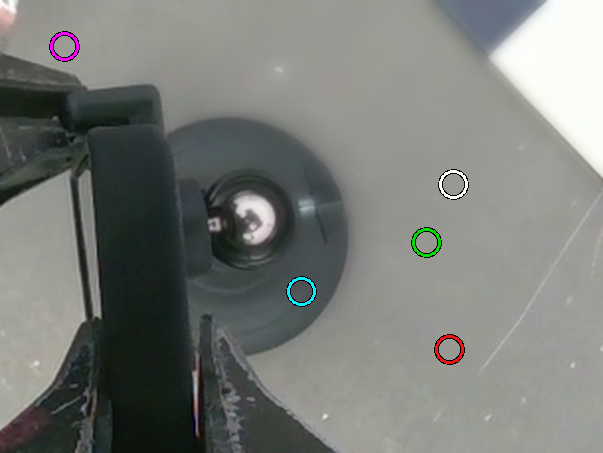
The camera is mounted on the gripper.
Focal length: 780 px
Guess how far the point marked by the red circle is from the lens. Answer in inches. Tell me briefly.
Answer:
It's roughly 15.2 inches from the lens.
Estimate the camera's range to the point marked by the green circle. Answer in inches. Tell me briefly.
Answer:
Around 15.2 inches.
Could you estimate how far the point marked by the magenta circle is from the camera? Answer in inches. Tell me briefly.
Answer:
I'd estimate 14.4 inches.
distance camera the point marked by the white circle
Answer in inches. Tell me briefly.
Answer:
It's 15.3 inches away.
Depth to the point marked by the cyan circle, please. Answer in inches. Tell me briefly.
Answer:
14.4 inches from the camera.
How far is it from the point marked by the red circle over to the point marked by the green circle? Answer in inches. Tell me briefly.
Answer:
About 2.1 inches.
